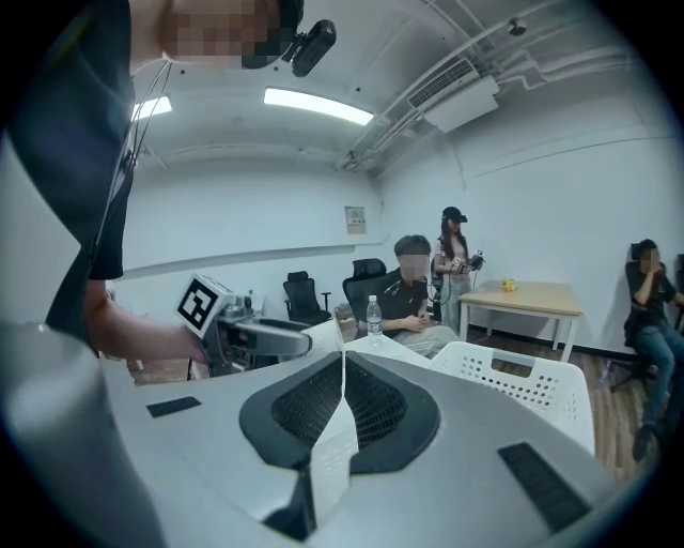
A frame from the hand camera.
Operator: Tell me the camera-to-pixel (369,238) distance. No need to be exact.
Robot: 3.3 meters
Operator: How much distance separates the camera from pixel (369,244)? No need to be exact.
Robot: 3.3 meters
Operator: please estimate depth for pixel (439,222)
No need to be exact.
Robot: 2.2 meters
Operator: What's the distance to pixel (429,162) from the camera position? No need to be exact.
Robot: 2.2 meters
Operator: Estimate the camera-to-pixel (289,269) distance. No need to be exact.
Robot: 2.7 meters
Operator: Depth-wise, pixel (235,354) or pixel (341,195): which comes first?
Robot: pixel (235,354)
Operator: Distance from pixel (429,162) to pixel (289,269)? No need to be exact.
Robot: 2.9 meters
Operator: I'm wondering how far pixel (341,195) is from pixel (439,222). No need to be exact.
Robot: 1.8 meters
